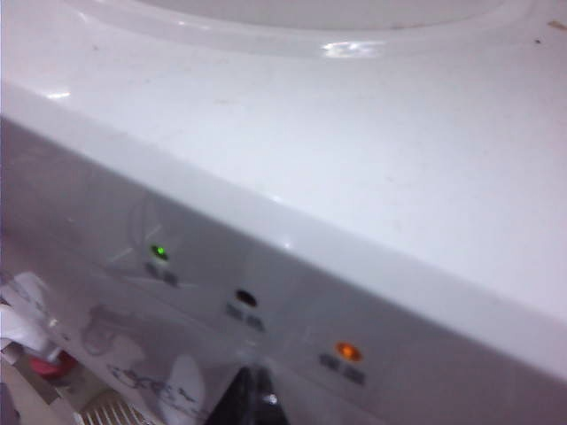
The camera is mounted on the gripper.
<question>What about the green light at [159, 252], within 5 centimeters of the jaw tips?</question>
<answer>Yes</answer>
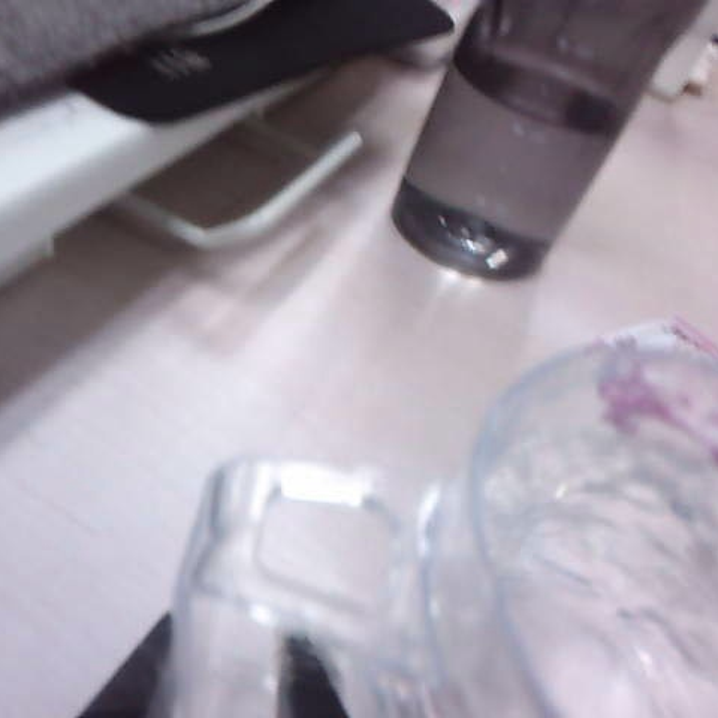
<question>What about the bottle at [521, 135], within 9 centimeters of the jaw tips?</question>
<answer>No</answer>
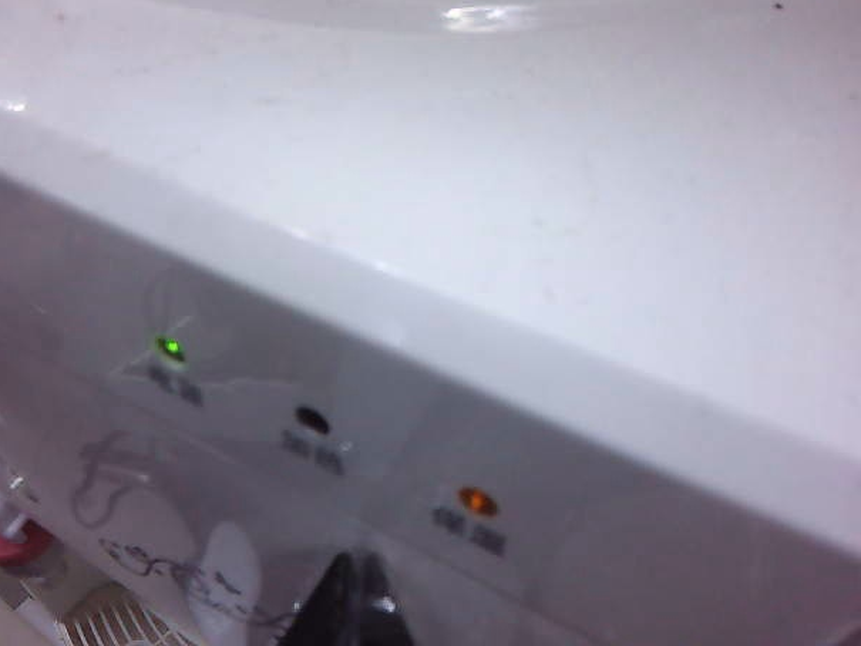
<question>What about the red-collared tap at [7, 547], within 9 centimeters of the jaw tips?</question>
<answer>No</answer>
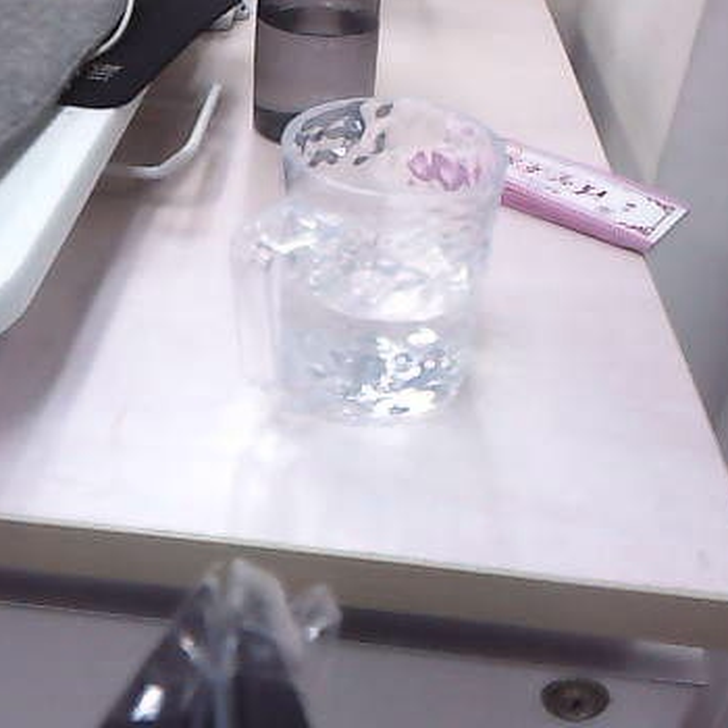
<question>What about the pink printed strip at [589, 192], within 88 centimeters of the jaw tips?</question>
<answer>Yes</answer>
